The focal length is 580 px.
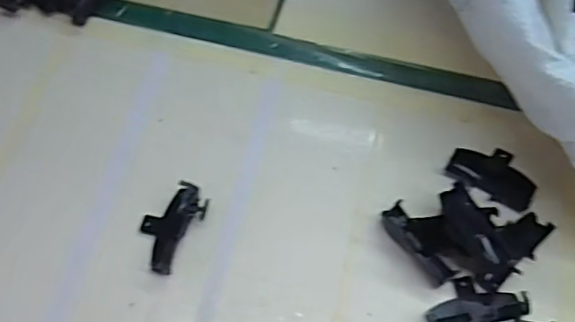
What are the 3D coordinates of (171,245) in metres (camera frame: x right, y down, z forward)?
(-0.052, 0.038, 0.260)

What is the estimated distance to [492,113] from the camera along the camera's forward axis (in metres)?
0.294

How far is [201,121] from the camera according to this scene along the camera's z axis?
11.72 inches

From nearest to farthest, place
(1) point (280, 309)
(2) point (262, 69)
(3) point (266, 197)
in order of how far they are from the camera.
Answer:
1. (1) point (280, 309)
2. (3) point (266, 197)
3. (2) point (262, 69)

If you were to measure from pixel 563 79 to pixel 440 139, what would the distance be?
0.078 m

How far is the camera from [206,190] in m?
0.277

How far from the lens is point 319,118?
11.71 inches

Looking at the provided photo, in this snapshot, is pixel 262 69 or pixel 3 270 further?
pixel 262 69

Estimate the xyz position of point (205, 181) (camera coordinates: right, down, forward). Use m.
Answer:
(-0.039, 0.010, 0.280)

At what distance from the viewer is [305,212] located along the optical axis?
27.5cm

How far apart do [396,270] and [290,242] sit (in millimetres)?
49

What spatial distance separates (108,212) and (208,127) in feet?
0.210

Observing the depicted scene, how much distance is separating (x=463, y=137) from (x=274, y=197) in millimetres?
97

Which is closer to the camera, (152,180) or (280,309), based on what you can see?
(280,309)

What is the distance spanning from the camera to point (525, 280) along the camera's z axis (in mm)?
253

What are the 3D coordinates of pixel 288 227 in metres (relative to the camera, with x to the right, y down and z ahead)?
(0.000, 0.031, 0.272)

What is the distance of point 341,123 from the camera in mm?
295

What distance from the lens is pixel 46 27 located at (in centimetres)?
32.8

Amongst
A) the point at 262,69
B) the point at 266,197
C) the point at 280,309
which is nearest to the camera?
the point at 280,309

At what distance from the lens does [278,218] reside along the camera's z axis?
0.274m

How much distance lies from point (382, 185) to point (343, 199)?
0.020 meters
